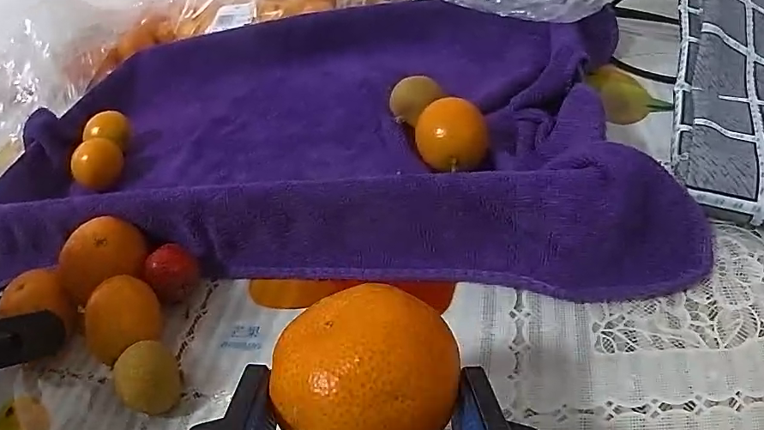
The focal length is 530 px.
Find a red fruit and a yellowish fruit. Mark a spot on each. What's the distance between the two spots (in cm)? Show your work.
Red fruit: at (171, 270), depth ≈ 19.8 cm
Yellowish fruit: at (147, 375), depth ≈ 16.1 cm
Difference across the image ≈ 3.3 cm
Depth difference = 19.8 − 16.1 = 3.7 cm
Straight-line distance = √(difference across the image² + depth difference²) = √(3.3² + 3.7²) = 5.0 cm
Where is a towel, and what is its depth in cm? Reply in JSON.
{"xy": [270, 159], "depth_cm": 27.0}
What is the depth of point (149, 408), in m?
0.162
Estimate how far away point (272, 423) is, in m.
0.109
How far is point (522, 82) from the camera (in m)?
0.264
